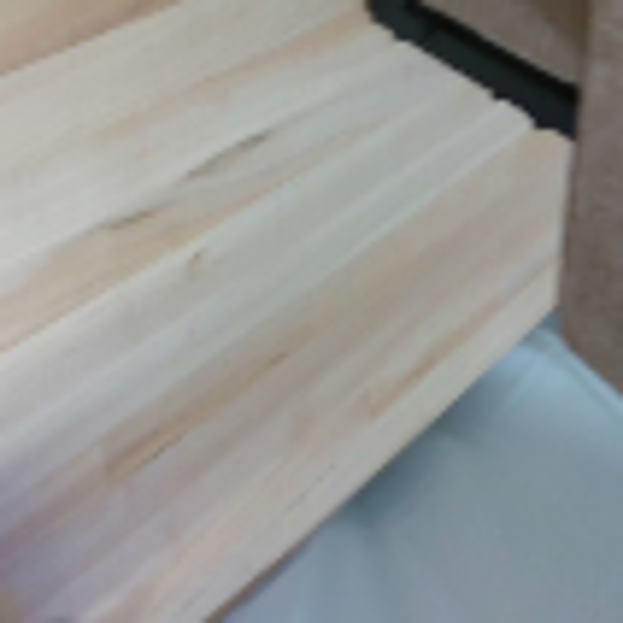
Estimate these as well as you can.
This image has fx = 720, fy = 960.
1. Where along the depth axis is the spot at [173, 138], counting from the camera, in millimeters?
417 mm.
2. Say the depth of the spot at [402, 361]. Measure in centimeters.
It's 64 cm away.
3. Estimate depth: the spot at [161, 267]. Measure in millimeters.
441 mm from the camera.
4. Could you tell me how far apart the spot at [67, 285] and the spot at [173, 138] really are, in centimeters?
Roughly 9 cm in a straight line.
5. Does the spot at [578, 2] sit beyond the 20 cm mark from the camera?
yes
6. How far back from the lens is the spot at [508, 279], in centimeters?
It's roughly 71 cm from the lens.
